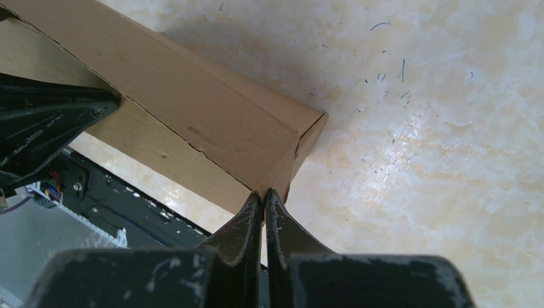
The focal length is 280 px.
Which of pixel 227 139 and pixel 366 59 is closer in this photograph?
pixel 227 139

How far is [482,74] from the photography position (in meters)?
0.281

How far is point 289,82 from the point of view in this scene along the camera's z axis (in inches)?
13.38

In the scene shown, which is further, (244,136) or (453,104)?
(453,104)

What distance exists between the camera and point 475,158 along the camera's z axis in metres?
0.304

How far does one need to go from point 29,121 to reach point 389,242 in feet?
1.255

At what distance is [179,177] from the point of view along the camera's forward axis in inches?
7.84

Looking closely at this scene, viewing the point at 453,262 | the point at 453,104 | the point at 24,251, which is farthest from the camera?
the point at 24,251

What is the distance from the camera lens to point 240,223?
96 millimetres

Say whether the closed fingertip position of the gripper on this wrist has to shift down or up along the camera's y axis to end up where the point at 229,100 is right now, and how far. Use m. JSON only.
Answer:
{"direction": "up", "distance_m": 0.052}

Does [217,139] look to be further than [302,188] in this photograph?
No

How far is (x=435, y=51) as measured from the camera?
287mm

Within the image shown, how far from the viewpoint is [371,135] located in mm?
329

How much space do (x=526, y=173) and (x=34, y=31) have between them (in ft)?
1.533

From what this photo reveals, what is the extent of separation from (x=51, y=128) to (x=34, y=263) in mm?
621

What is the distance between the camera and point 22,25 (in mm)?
201

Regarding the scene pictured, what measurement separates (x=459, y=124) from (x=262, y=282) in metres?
0.307

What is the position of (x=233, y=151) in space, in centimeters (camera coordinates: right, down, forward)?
(-1.9, -0.2, 13.4)

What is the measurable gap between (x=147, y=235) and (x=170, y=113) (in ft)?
1.349

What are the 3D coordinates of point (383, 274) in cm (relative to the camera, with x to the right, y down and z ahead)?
(1.3, 1.4, 3.2)

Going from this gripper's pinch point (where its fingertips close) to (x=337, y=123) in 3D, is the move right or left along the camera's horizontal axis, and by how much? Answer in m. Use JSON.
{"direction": "right", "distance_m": 0.083}

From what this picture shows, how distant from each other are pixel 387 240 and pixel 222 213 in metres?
0.238

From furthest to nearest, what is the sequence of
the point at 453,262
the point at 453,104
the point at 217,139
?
the point at 453,262 > the point at 453,104 > the point at 217,139

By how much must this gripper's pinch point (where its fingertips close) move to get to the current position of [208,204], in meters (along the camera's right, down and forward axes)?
(-0.095, 0.055, 0.281)

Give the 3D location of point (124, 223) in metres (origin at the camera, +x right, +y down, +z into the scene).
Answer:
(-0.262, 0.120, 0.488)

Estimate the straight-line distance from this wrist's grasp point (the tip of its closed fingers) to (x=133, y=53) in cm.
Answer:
10.9

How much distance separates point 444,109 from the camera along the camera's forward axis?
30.0 centimetres
